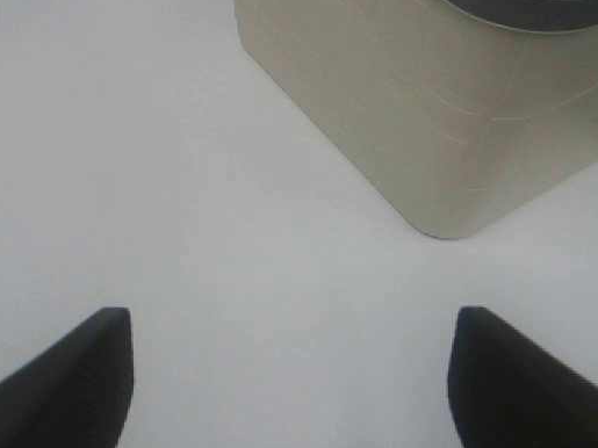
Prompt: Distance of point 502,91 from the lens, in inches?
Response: 11.9 in.

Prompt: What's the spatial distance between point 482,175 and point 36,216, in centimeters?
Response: 31.9 cm.

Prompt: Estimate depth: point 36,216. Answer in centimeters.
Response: 43.4 cm.

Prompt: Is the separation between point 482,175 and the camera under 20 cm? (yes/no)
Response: No.

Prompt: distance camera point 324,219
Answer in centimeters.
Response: 43.7 cm.

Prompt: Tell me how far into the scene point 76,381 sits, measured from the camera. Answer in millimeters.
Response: 92 mm.

